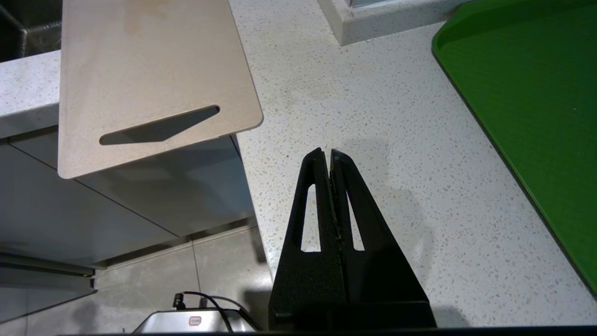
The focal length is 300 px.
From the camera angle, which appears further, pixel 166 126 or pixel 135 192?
pixel 135 192

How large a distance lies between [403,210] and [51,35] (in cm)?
96.8

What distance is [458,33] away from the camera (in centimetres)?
41.2

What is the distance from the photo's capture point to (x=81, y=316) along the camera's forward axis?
3.331ft

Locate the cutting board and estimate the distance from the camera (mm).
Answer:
(149,70), 406 mm

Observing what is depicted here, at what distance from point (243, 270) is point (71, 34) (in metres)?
0.838

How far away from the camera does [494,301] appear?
28.0cm

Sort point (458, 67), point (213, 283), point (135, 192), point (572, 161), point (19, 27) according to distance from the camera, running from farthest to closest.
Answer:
point (213, 283) → point (19, 27) → point (135, 192) → point (458, 67) → point (572, 161)

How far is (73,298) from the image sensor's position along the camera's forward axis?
103.4 cm

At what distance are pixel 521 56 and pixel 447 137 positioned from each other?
17.5 centimetres

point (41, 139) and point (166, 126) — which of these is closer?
point (166, 126)

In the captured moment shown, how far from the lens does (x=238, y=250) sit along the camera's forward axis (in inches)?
42.71

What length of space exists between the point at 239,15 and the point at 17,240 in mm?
758

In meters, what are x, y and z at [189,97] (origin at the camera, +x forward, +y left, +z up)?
(0.384, 0.140, 0.092)

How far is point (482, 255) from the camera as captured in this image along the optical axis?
0.976 ft

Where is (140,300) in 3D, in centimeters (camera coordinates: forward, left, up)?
(102.8, 54.6, -45.0)

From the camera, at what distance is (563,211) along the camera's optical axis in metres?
0.307

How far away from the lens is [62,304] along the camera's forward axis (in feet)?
3.394
